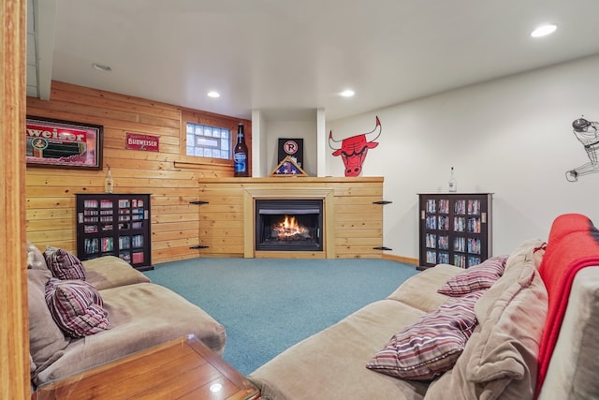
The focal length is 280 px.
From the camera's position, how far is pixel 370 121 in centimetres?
469

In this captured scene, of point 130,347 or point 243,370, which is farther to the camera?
point 243,370

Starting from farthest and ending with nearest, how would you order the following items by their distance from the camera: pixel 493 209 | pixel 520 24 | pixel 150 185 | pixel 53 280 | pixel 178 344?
pixel 150 185, pixel 493 209, pixel 520 24, pixel 53 280, pixel 178 344

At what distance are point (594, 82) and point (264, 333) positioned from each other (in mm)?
3970

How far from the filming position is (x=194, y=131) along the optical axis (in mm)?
4699

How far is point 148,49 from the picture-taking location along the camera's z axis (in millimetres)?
2713

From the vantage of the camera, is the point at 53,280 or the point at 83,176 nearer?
the point at 53,280

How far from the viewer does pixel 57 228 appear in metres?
3.46

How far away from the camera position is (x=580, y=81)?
2861mm

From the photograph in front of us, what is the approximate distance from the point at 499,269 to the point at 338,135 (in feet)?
12.8

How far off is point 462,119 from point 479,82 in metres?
0.47

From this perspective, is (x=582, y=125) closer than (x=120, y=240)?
Yes

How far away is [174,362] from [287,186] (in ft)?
11.9

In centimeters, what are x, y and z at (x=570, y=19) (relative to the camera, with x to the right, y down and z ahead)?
(220, -147, 224)

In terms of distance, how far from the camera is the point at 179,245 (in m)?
4.47

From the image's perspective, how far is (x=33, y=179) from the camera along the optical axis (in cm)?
330

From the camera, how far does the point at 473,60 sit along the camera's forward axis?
2939 millimetres

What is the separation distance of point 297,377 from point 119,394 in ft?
1.76

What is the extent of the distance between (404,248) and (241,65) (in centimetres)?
338

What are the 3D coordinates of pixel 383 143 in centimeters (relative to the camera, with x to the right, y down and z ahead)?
(138, -92, 454)

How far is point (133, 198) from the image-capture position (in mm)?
3742

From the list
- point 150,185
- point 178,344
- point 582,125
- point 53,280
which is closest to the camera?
point 178,344

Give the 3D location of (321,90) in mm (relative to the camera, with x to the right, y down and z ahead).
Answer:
(300, -1496, 3768)
